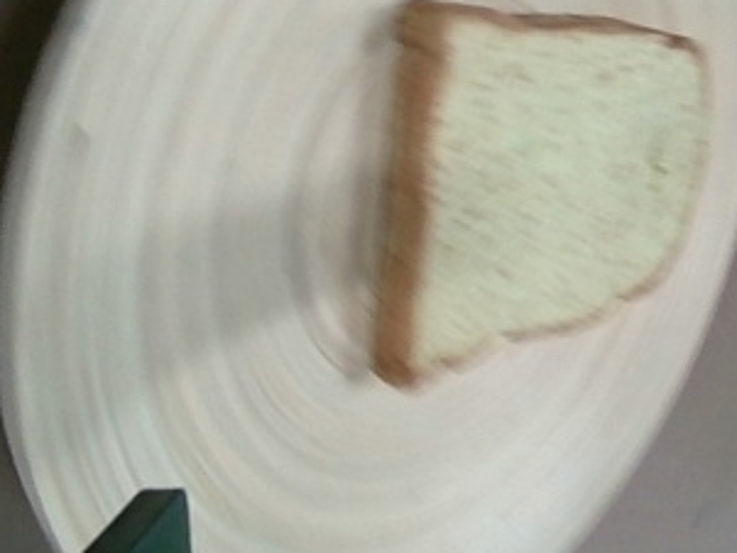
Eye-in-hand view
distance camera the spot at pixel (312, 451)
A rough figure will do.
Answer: Somewhere near 30 centimetres.
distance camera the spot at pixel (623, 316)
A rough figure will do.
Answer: Somewhere near 39 centimetres.
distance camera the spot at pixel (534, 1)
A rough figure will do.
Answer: Somewhere near 31 centimetres.
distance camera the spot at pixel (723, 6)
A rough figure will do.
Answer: Somewhere near 36 centimetres.
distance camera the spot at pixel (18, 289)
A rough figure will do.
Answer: Somewhere near 20 centimetres.
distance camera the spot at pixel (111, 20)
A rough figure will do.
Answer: Somewhere near 20 centimetres.
